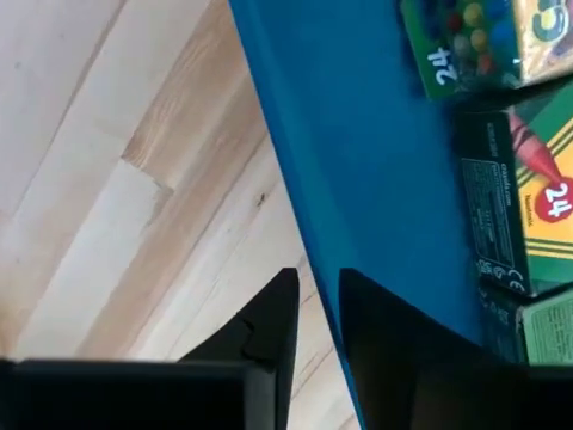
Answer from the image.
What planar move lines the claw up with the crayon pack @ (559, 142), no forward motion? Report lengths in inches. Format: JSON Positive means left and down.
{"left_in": -3.2, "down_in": -1.3}

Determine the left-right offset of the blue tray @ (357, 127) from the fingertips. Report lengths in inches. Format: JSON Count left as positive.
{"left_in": -0.7}

